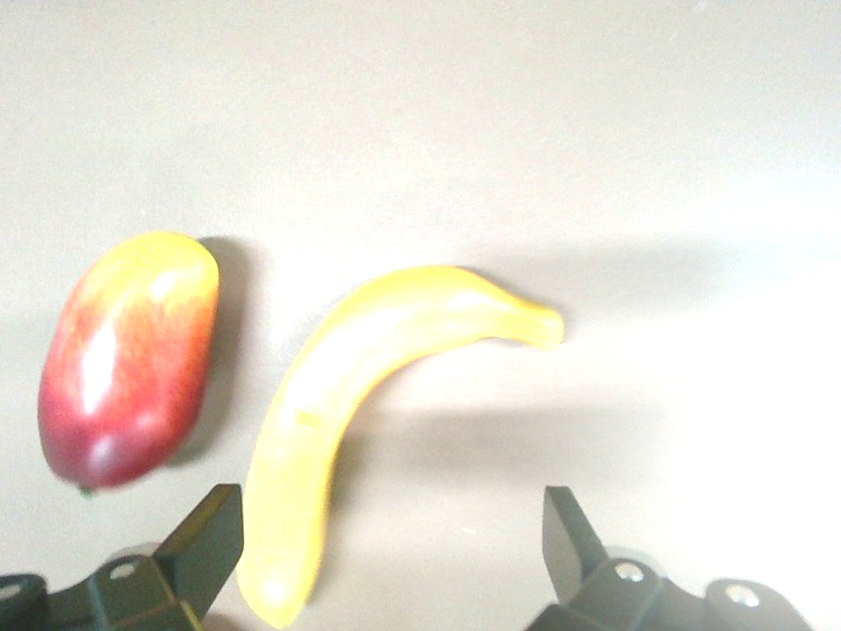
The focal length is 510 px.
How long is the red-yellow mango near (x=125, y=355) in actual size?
11cm
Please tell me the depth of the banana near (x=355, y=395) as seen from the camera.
21cm
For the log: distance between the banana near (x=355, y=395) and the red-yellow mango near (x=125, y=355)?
9cm
